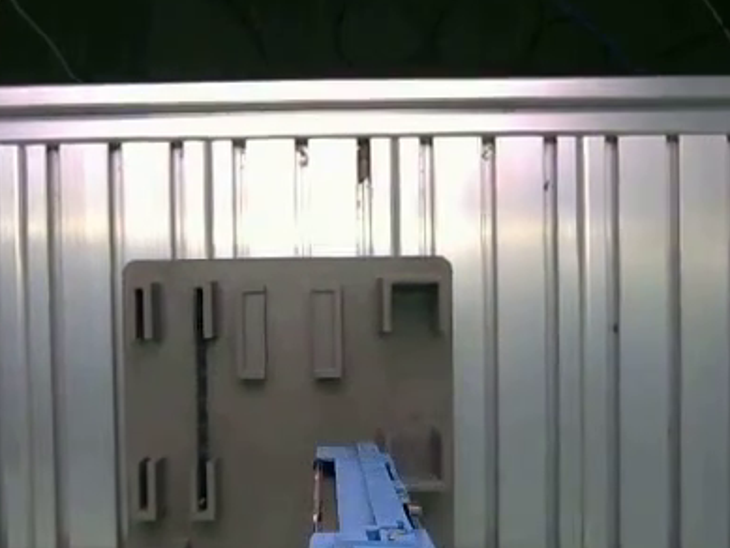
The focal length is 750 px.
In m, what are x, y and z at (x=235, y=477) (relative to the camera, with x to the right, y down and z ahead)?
(-0.082, 0.129, 0.459)

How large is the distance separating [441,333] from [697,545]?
0.219m

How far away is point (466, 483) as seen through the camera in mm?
475

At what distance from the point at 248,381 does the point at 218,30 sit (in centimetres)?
101.3

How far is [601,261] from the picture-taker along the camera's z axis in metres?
0.492

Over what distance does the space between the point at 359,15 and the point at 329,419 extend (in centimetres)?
102.8

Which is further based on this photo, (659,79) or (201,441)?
(659,79)

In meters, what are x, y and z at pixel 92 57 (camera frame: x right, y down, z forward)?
(-0.479, -0.380, 1.318)

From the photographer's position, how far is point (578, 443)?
48.3 centimetres

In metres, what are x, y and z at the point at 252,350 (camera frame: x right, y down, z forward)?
(-0.070, 0.047, 0.457)

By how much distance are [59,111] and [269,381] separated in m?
0.221

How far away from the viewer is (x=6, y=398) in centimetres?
46.2

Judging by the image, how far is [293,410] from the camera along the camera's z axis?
463 mm

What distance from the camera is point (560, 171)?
494 mm

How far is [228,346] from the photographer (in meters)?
0.463

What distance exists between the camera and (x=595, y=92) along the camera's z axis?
1.628 ft

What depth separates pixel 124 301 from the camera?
44.4cm

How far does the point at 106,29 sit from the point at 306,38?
0.353 meters

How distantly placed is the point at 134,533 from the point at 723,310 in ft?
1.335

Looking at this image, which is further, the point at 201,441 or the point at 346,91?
the point at 346,91
